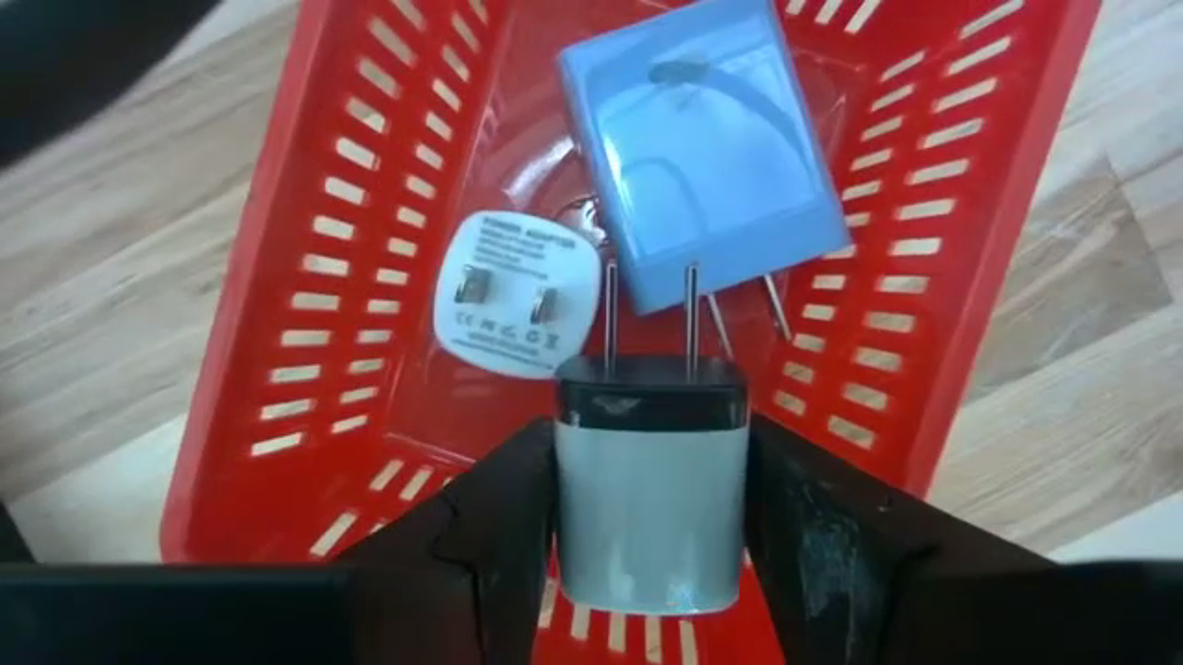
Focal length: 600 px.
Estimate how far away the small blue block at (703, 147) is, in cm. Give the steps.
Actual size ≈ 4.1 cm
Endpoints: (596, 183), (806, 113)
Size in pixels = √((806 − 596)² + (183 − 113)²) = 221 px
Depth = focal length × actual size / size in pixels = 600 × 4.1 / 221 = 11.1 cm
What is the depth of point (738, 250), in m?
0.112
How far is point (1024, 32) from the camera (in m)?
0.094
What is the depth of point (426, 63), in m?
0.118
